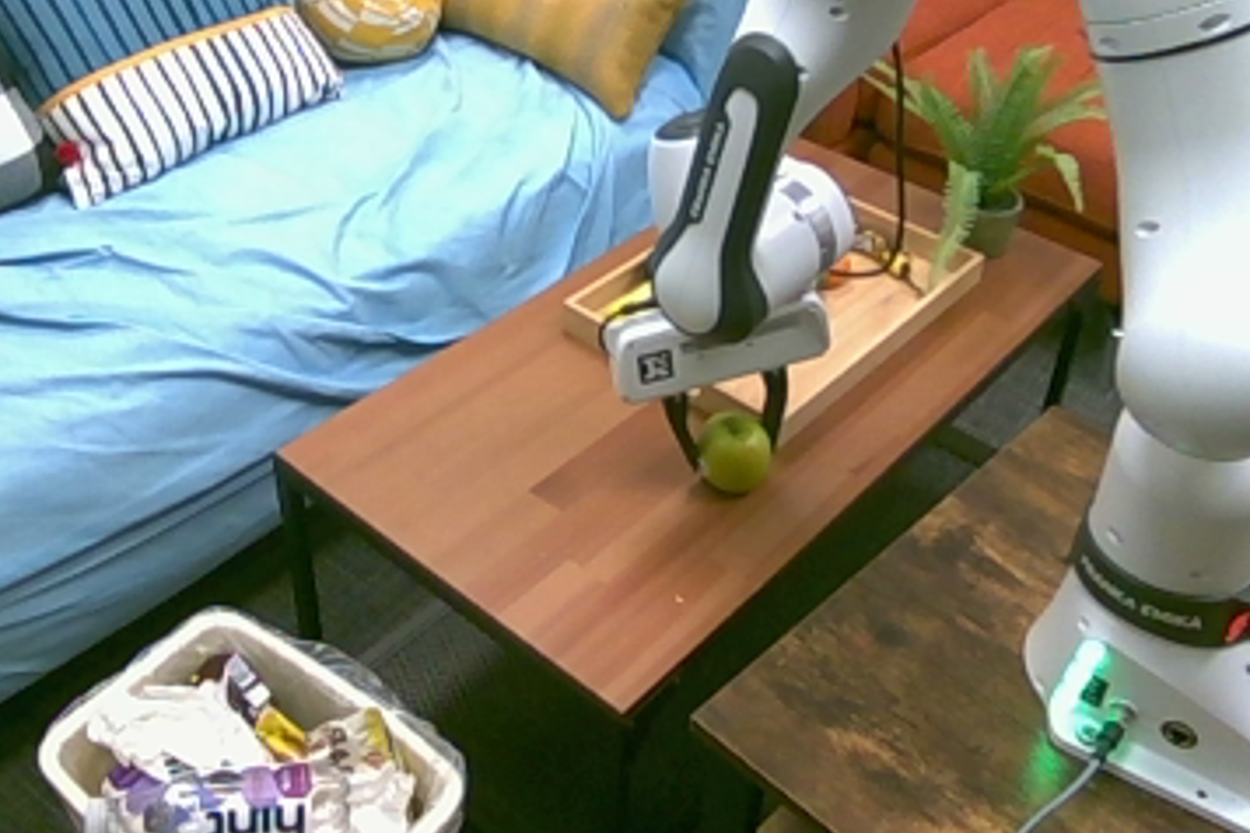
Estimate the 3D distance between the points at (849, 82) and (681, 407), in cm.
40.6
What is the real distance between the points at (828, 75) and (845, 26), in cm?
3.4
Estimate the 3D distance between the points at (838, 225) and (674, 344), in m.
0.20
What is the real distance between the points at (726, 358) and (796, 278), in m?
0.20
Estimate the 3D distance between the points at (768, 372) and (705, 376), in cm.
6.3
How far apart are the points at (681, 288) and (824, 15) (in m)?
0.23
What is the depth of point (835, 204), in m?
1.09
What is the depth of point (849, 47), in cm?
93.2
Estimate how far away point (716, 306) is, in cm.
103.4
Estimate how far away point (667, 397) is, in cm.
125.4
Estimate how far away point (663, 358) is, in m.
1.23
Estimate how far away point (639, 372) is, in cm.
122.7
